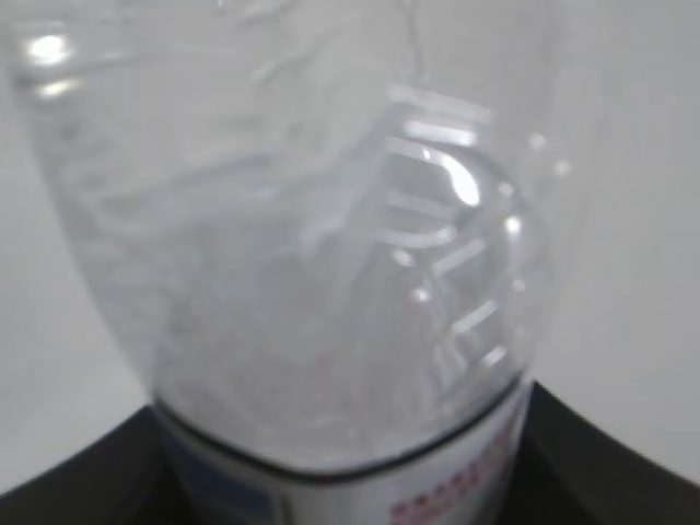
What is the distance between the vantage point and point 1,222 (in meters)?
0.267

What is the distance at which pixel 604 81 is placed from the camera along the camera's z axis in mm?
356

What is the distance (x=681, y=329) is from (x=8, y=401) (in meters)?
0.348

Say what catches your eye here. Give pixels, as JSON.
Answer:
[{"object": "Nongfu Spring water bottle", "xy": [318, 252]}]

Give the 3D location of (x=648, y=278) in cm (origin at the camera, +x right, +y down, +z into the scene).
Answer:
(16.7, 2.0, 30.6)

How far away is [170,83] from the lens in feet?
1.012

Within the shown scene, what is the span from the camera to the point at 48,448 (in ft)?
0.938

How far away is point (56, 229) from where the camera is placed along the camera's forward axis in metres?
0.298

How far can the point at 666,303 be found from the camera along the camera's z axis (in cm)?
29.9

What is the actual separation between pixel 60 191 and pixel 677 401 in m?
0.342

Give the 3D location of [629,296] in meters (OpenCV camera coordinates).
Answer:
(0.156, 0.030, 0.305)

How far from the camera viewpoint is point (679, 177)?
0.321 metres

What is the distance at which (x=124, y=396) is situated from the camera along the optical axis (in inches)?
13.66

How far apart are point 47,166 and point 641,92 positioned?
1.167ft

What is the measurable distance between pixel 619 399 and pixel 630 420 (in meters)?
0.011
